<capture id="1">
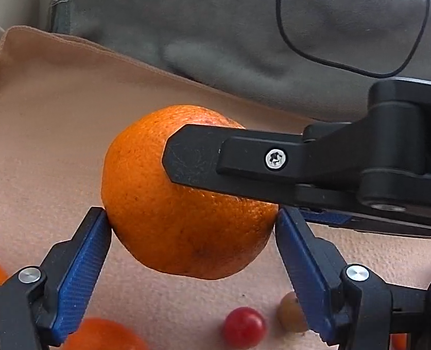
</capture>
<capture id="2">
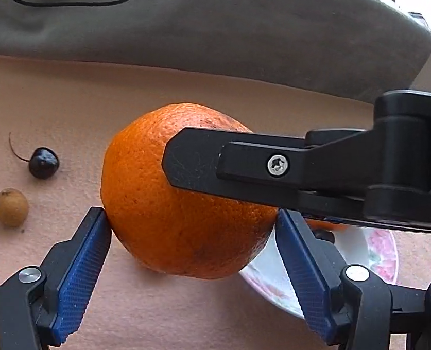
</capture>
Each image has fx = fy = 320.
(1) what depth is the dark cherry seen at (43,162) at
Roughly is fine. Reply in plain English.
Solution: Its depth is about 21 cm.
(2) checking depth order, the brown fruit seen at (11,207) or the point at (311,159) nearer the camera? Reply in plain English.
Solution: The closer one is the point at (311,159).
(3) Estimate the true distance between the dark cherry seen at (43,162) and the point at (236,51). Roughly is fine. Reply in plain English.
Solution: roughly 26 cm
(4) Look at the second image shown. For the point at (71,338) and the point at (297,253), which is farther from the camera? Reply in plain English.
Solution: That would be the point at (71,338).
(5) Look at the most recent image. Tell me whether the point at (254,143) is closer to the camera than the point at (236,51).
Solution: yes
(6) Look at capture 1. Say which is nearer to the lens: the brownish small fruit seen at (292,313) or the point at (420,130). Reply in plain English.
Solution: The point at (420,130), by the look of it.
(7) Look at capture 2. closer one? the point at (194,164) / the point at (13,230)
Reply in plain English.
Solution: The point at (194,164) is closest.
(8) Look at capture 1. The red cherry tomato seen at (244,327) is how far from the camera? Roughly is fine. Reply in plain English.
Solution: The red cherry tomato seen at (244,327) sits about 16 cm away.
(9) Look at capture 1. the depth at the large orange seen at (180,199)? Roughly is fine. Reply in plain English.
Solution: Close to 10 cm.
